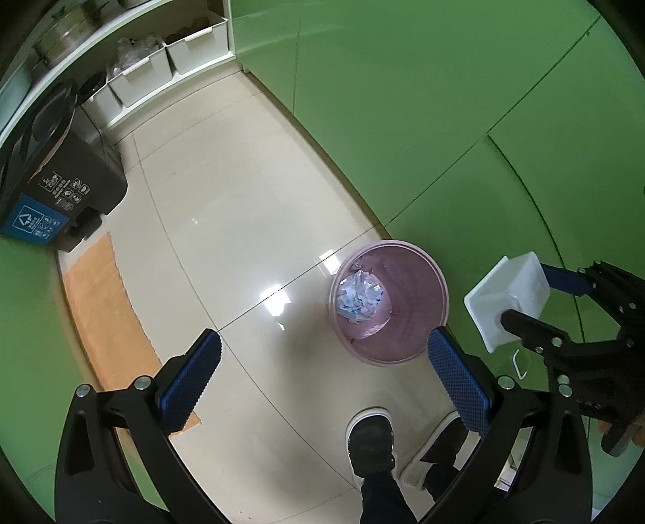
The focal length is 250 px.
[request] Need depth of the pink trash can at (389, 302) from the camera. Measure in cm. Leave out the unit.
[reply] 55.2
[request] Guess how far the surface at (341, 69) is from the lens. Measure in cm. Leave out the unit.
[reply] 32.7
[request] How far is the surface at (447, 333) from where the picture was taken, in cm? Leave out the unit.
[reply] 9.5
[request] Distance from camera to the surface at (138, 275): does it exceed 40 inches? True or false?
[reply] false
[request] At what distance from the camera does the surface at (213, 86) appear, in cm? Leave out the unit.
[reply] 66.4
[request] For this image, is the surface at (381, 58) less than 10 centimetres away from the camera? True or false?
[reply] false
